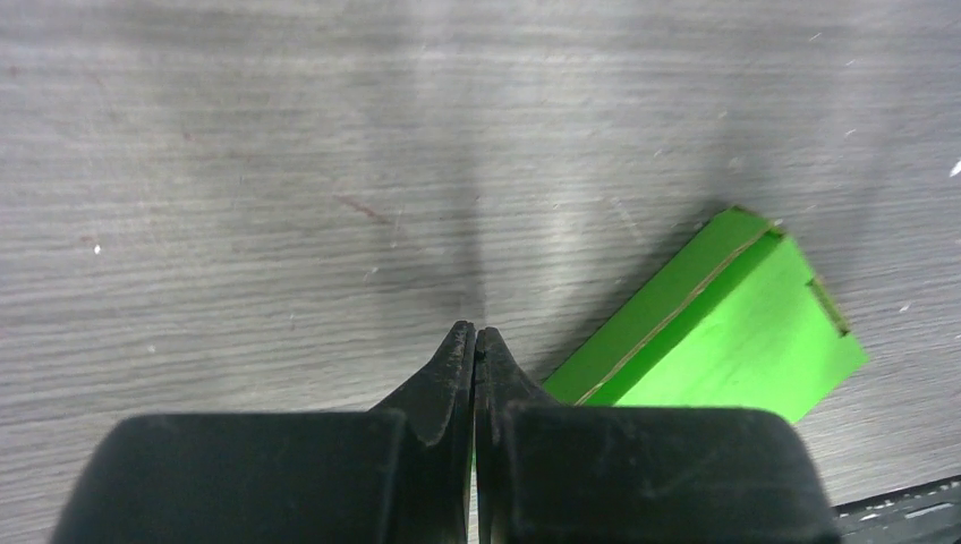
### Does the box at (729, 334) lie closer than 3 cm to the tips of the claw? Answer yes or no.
no

